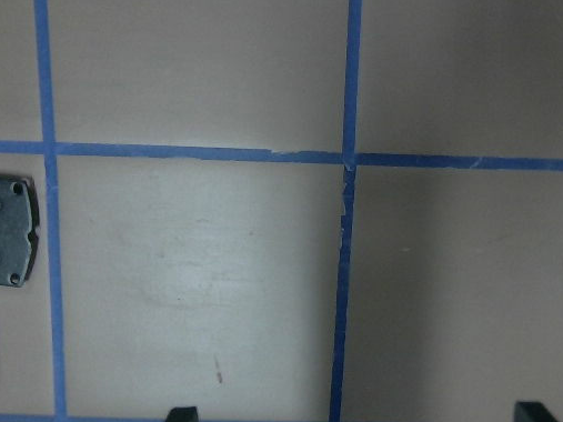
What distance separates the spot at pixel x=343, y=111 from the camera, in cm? about 41.3 centimetres
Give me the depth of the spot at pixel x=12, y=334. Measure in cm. about 45.3 centimetres
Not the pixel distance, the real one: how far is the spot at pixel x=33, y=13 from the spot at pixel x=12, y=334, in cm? about 26.4 centimetres
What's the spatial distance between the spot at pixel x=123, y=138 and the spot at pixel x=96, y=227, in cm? about 7.7 centimetres
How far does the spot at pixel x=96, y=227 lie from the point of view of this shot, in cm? about 43.6 centimetres
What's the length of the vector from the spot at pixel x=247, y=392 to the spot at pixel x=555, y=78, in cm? about 36.9 centimetres
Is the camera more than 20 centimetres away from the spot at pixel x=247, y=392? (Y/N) Y
